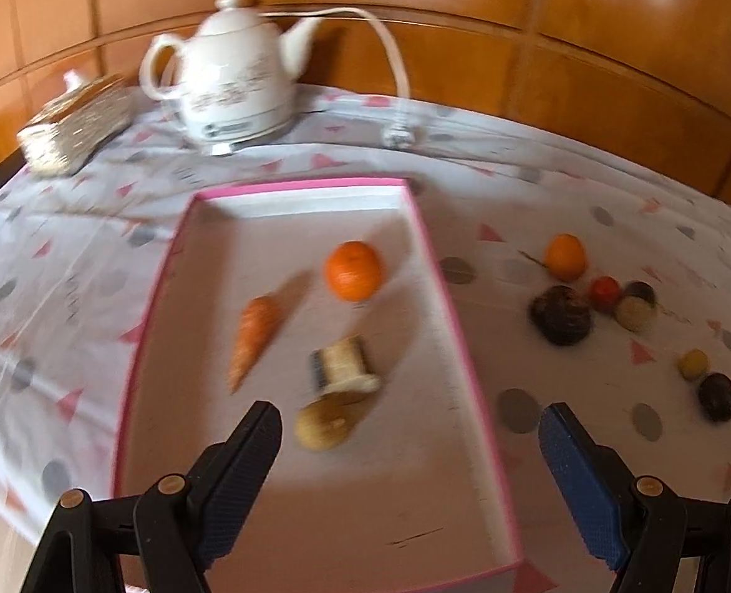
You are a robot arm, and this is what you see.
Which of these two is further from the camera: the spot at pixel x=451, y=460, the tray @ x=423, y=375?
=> the tray @ x=423, y=375
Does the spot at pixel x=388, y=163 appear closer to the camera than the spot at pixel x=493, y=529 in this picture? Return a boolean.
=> false
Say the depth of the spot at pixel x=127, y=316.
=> 25.2 cm
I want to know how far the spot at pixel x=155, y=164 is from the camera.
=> 40.6 cm
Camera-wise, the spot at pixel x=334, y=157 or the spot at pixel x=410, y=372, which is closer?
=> the spot at pixel x=410, y=372
